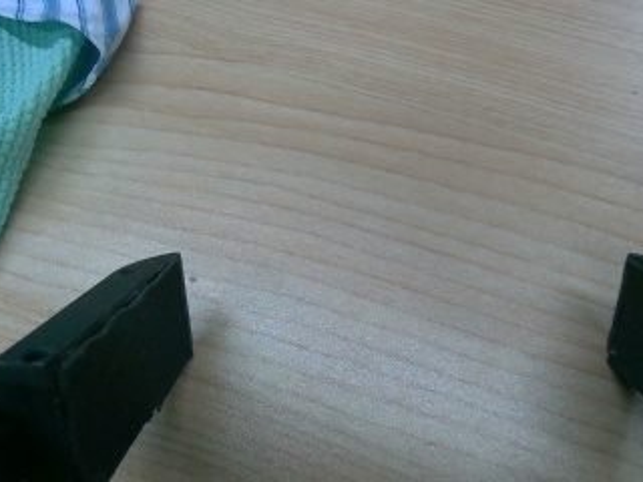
The 3D distance between the spot at <149, 324> and the spot at <264, 324> comes to 2.9 centimetres.
From where the picture was taken, the spot at <264, 324> is about 9.8 centimetres away.
The spot at <97, 183> has a depth from the camera of 12.0 centimetres.
The spot at <623, 23> lies at roughly 13.2 centimetres from the camera.
